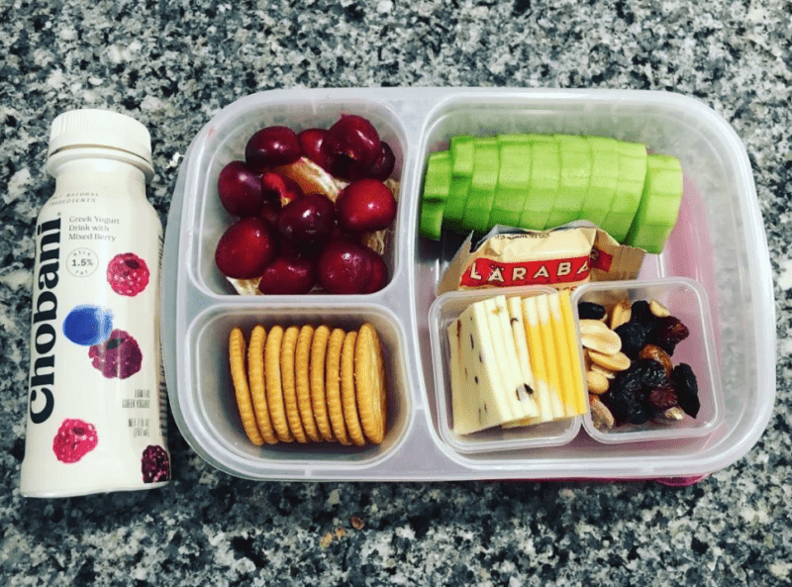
From the cheese slice near (477, 375) to the greek yogurt drink with mixed berry text near (97, 318) it is 15.3 cm.
Along the camera's viewing axis, the surface at (293, 290) is 43.6 cm out.
In this image, the depth of the greek yogurt drink with mixed berry text is roughly 41.4 cm.
In this photo, of the surface at (492, 39) and the surface at (561, 415), the one closer to the camera is the surface at (561, 415).
